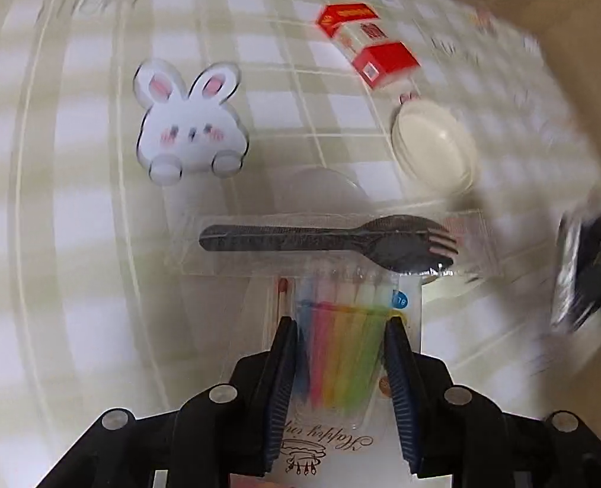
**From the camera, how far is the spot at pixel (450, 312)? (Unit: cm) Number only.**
24.3

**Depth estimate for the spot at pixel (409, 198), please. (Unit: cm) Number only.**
26.2

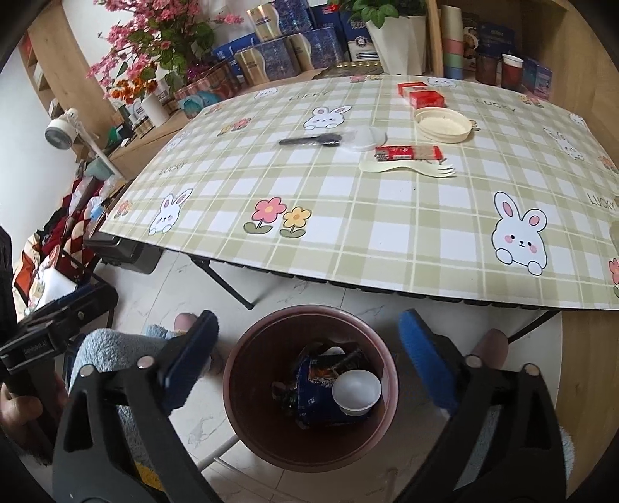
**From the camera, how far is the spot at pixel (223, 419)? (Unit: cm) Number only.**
58.5

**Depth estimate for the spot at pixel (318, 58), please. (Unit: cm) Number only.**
66.2

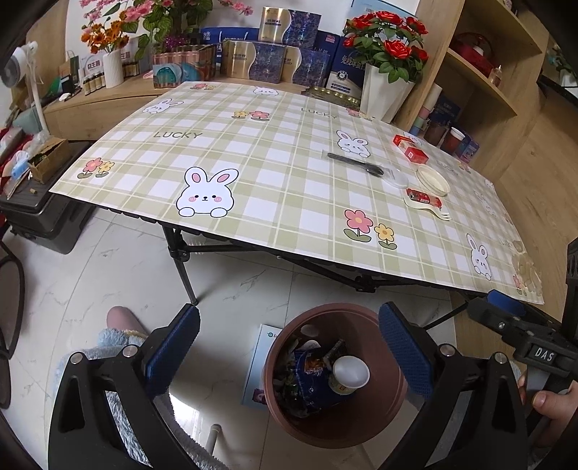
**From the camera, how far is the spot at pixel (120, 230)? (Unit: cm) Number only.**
72.6

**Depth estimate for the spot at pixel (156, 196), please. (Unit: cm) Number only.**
24.2

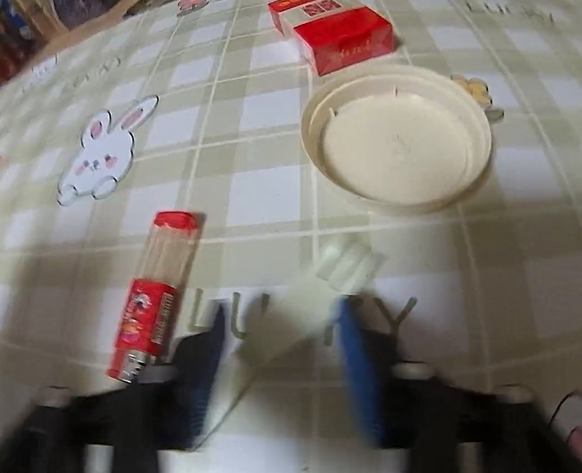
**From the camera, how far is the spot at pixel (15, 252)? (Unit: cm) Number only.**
19.2

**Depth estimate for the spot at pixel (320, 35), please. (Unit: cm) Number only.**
18.4

